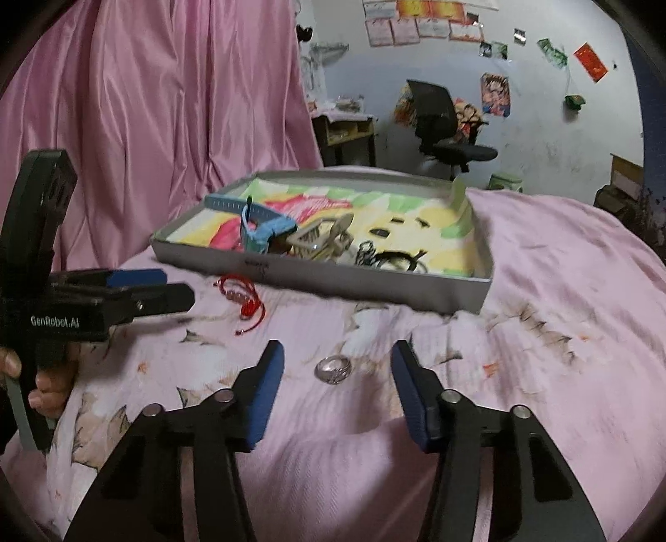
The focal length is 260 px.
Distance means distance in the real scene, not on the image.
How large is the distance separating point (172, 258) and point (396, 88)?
83.70 inches

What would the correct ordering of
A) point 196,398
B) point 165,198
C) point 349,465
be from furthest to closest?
point 165,198 → point 196,398 → point 349,465

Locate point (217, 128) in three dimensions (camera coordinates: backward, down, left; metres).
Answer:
(-0.764, -0.574, 0.439)

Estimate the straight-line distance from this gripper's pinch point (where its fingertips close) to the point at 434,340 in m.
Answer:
0.06

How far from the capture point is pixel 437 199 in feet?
1.14

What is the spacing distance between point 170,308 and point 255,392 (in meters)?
0.09

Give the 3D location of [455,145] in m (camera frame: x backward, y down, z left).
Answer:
(-1.385, -0.902, -0.803)

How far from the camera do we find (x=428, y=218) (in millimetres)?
303

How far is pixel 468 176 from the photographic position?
177.9 cm

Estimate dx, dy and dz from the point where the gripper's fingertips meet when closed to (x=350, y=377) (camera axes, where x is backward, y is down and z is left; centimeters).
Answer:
(-0.9, 1.8, -0.8)

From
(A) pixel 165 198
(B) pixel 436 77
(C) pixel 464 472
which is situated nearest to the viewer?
(C) pixel 464 472

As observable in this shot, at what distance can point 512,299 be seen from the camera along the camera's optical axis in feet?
0.59

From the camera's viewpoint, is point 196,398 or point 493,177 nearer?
point 196,398

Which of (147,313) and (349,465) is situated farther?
(147,313)

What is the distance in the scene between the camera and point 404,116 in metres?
1.69

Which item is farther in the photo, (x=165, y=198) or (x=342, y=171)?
(x=165, y=198)

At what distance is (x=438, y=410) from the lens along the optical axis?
71 mm

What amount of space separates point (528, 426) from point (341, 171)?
16.07 inches

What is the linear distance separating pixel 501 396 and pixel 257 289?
0.614 feet

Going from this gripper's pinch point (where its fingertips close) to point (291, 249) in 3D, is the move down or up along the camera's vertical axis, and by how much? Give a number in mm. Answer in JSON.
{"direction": "up", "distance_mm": 63}

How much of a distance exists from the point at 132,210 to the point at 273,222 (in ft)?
1.27

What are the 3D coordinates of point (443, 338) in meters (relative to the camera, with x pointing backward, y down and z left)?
(-0.144, 0.035, -0.067)

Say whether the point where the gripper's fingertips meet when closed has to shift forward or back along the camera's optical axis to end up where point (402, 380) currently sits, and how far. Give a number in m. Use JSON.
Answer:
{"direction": "back", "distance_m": 0.033}

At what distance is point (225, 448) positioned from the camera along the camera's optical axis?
0.05m

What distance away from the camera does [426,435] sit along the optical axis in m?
0.06

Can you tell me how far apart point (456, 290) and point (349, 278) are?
7.7 centimetres

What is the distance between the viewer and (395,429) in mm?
83
